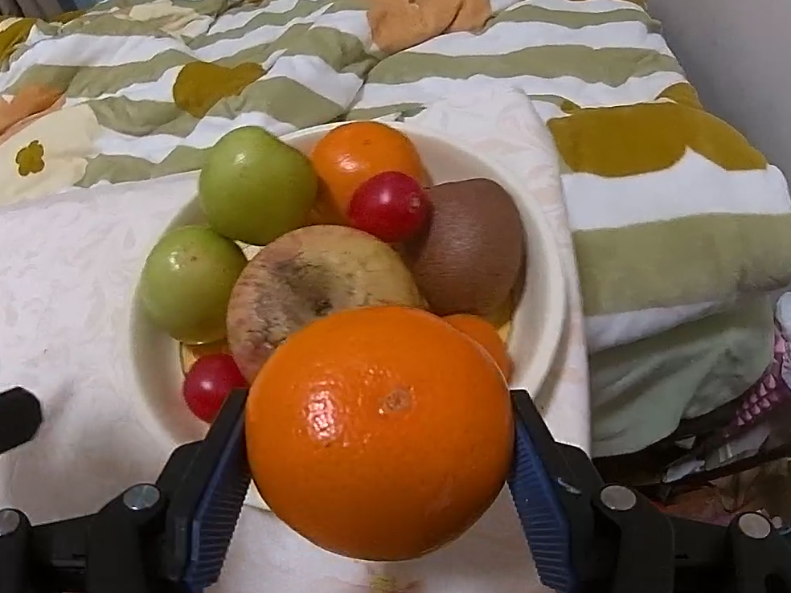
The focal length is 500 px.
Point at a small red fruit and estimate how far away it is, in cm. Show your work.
Position in the image: (390, 208)
Endpoints: (357, 189), (426, 222)
Span in pixels = √((426 − 357)² + (222 − 189)²) = 76 px
Physical span ≈ 3.1 cm
Depth = focal length × physical span ÷ span in pixels = 500 × 3.1 ÷ 76 = 20.4 cm
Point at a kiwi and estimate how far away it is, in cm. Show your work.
Position in the image: (465, 262)
Endpoints: (404, 247), (524, 247)
Span in pixels = 524 − 404 = 120 px
Physical span ≈ 5.0 cm
Depth = focal length × physical span ÷ span in pixels = 500 × 5.0 ÷ 120 = 20.8 cm
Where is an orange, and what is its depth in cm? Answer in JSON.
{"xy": [381, 415], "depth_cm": 8.7}
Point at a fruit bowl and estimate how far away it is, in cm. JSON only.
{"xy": [537, 324], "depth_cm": 18.7}
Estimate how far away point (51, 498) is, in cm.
19.9
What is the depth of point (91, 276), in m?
0.282
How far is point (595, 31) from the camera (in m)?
0.639
